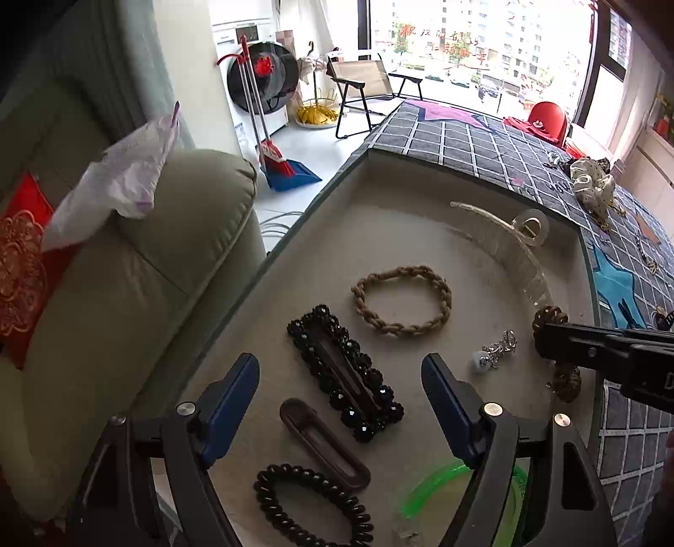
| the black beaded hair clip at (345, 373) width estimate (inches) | 1.2 |
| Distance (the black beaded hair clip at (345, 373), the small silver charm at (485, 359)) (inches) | 3.1 |
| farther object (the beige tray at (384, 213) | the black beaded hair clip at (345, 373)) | beige tray |
